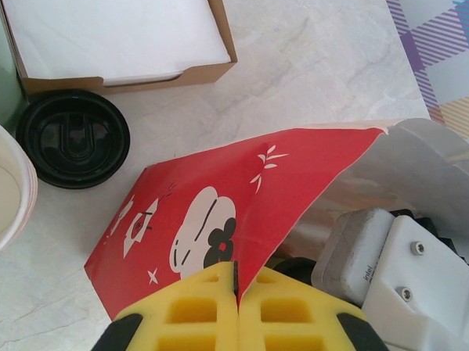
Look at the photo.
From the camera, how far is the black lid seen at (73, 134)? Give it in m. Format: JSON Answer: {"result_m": 0.285}
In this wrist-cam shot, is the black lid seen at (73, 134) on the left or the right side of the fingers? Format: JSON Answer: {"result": "left"}
